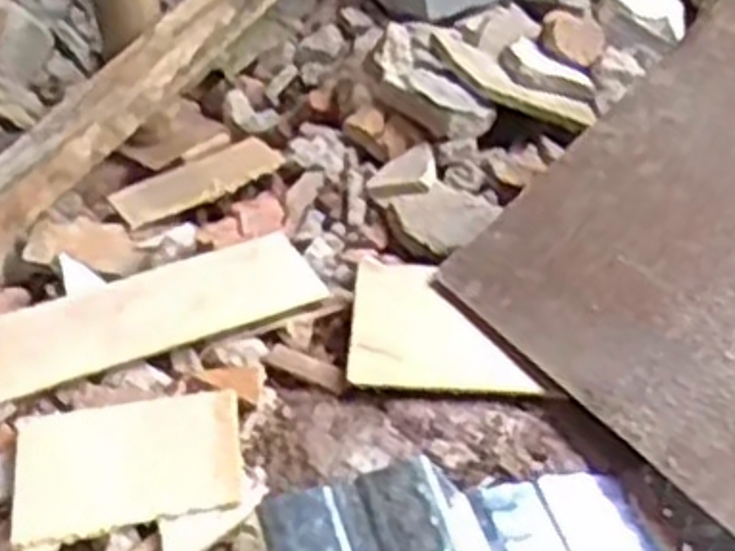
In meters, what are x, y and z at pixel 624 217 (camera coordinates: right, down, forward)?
(0.219, -0.049, 1.033)

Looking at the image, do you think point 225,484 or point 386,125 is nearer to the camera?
point 225,484

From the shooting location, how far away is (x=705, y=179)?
40.69 inches

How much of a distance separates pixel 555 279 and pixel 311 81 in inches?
19.37

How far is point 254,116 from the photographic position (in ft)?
4.601

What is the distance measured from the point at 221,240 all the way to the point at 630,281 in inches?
15.15

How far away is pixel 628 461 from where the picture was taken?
928 millimetres

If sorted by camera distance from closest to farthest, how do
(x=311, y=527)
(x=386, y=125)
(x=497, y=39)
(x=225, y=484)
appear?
(x=311, y=527)
(x=225, y=484)
(x=386, y=125)
(x=497, y=39)

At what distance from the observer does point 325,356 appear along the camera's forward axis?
41.10 inches

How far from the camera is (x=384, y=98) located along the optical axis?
125.7 centimetres

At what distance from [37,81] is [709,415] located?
951mm

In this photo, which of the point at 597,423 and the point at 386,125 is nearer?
the point at 597,423

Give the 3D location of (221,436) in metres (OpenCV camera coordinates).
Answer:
(-0.115, 0.127, 0.966)

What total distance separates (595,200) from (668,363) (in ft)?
0.567

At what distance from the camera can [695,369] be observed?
3.098ft

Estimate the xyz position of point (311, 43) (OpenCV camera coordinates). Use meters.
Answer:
(-0.063, -0.267, 1.440)

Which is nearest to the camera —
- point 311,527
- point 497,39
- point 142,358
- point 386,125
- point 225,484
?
point 311,527

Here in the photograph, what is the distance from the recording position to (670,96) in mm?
1082

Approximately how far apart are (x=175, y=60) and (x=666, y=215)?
20.65 inches

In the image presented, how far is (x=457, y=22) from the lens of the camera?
146.4cm

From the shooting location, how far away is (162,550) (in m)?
0.890

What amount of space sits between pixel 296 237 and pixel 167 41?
25.0 centimetres
